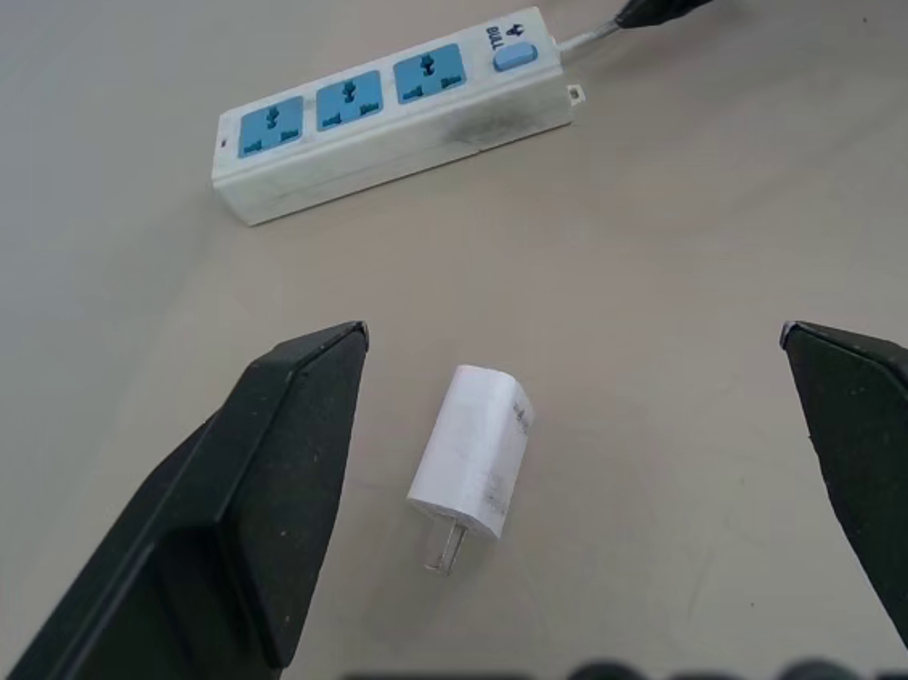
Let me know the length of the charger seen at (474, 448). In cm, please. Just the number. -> 7.1
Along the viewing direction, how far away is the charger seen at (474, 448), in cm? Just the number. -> 18.8
